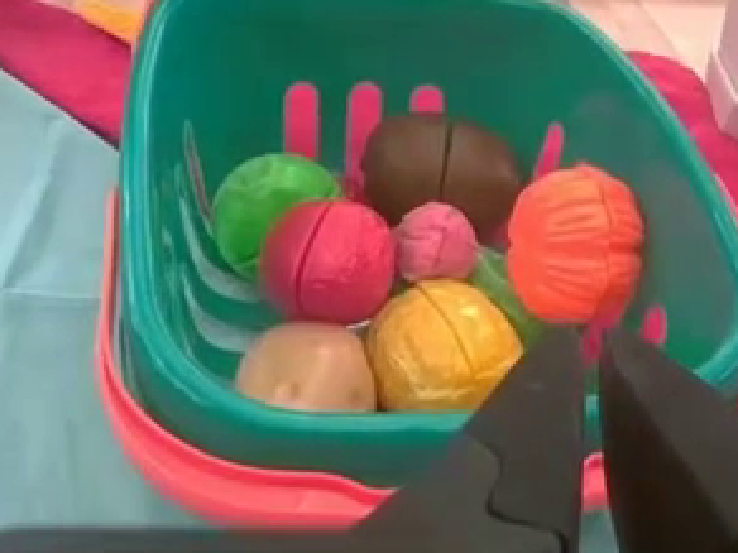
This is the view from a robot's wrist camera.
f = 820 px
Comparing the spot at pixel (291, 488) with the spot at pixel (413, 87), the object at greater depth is the spot at pixel (413, 87).
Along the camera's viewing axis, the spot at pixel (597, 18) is 54.8 cm out.
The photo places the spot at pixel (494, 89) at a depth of 34.6 cm.
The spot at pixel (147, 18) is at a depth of 27.5 cm.
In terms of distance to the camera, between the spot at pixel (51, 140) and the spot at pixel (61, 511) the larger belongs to the spot at pixel (51, 140).
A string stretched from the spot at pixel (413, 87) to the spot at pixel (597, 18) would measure 25.8 cm.
